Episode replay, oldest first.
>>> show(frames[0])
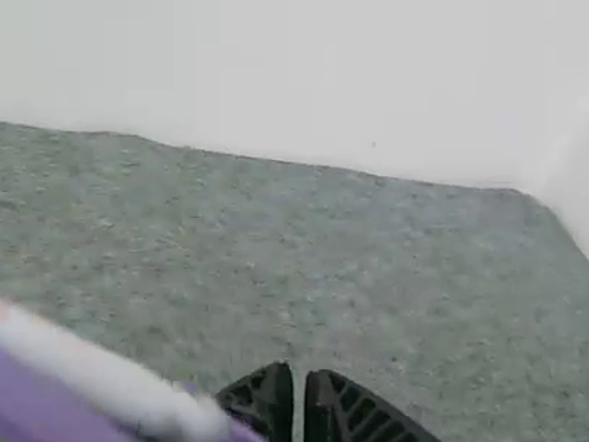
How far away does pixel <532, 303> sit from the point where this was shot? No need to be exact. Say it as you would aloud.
forty-nine centimetres
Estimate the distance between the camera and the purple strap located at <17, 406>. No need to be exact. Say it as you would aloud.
seven centimetres
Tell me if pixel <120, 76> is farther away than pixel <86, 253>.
yes
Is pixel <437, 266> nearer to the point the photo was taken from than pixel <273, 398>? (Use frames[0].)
no
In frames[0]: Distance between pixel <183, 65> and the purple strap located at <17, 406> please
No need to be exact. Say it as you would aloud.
forty-two centimetres
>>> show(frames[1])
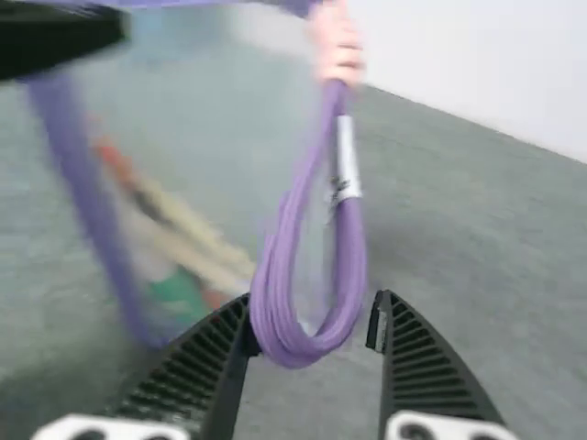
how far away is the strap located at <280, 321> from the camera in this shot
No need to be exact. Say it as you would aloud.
ten centimetres
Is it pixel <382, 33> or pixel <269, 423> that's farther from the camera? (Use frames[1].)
pixel <382, 33>
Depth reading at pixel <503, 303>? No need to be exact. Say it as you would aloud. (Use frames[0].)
forty-seven centimetres
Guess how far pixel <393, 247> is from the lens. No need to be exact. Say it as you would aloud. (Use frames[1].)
thirty-four centimetres
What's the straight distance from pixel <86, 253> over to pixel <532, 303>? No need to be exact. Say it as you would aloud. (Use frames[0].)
thirty-two centimetres
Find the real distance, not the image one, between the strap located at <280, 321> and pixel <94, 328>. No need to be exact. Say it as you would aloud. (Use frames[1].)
twenty-three centimetres
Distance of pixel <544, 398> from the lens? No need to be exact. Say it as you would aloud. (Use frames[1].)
twenty-six centimetres
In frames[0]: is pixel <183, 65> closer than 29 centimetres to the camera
no
